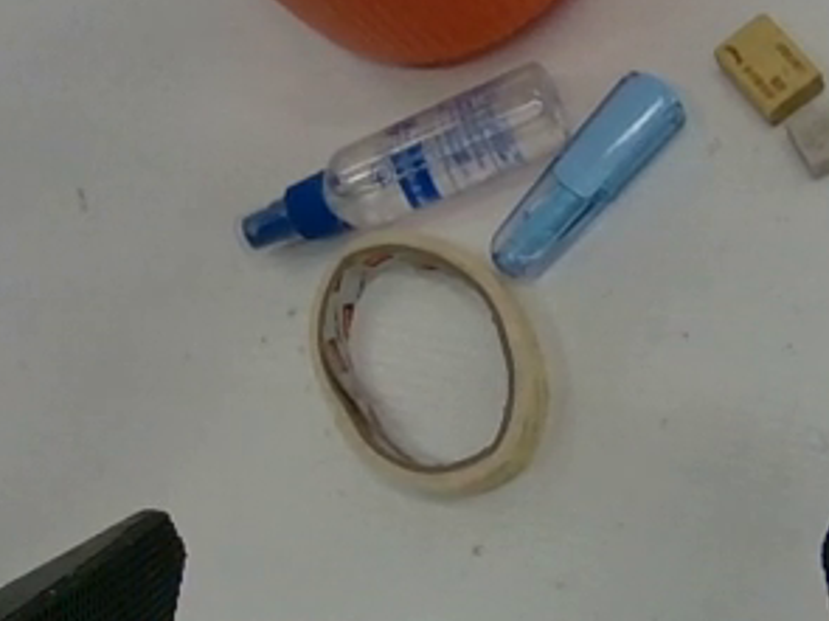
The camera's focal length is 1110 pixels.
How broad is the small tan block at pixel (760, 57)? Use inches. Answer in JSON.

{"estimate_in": 0.9}

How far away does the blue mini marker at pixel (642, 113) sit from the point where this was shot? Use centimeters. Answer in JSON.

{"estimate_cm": 37.7}

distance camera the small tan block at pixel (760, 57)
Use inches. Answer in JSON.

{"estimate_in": 14.5}

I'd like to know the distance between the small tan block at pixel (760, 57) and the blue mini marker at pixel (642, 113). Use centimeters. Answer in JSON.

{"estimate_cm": 4.3}

